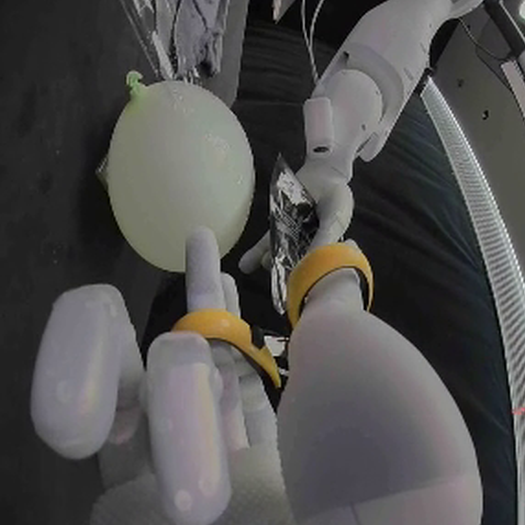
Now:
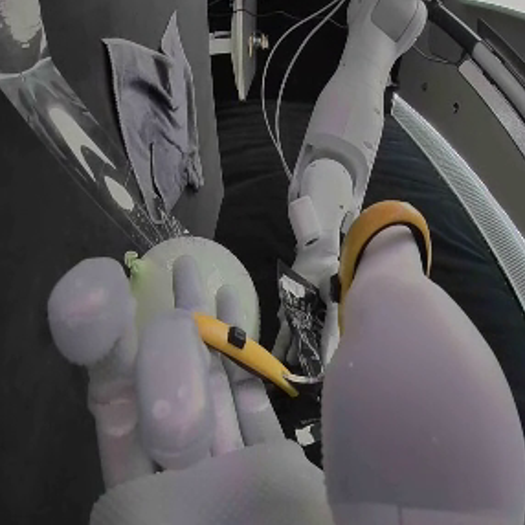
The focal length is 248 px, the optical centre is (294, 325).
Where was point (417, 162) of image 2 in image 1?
[433, 150]
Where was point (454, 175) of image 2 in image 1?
[466, 176]
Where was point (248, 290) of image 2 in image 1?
[246, 159]
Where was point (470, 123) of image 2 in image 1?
[495, 136]
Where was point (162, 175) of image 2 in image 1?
[182, 36]
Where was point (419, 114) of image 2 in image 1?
[448, 106]
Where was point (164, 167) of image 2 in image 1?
[186, 30]
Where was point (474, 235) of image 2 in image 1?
[470, 240]
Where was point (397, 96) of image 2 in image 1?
[431, 80]
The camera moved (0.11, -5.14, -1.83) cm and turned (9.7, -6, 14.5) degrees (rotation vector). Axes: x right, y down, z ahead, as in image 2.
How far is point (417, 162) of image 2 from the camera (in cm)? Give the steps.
In image 1: (433, 150)
Lens distortion: too large to triangulate
Estimated depth ≈ 179.7 cm
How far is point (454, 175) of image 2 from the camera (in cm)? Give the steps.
In image 1: (466, 176)
Lens distortion: too large to triangulate
Estimated depth ≈ 159.3 cm
